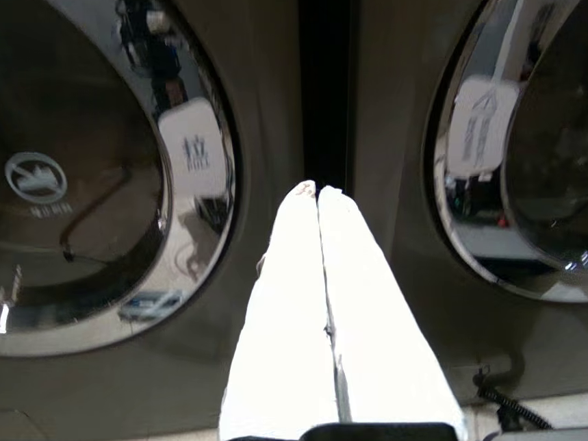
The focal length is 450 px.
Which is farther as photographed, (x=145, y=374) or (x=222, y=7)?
(x=145, y=374)

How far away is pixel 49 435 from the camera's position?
2.419ft

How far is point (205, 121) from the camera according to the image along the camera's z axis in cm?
45.8

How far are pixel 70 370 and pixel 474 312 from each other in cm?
58.4

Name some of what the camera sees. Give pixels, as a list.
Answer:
- black coiled cable (504, 400)

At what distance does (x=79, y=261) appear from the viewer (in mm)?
543

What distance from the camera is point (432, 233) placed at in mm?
556

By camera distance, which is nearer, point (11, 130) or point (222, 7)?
point (222, 7)

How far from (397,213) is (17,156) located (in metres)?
0.428

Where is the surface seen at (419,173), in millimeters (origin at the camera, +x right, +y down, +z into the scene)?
(139, -52, 509)

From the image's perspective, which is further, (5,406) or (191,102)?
(5,406)

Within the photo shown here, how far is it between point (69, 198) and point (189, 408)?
42.2 centimetres

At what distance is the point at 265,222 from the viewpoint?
54.1cm

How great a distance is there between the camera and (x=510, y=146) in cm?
50.5

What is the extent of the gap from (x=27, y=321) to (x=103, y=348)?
0.106 meters

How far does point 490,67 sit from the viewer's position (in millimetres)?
449

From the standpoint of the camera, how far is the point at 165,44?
408 mm

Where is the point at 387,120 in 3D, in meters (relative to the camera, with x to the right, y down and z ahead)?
(0.097, -0.104, 0.474)
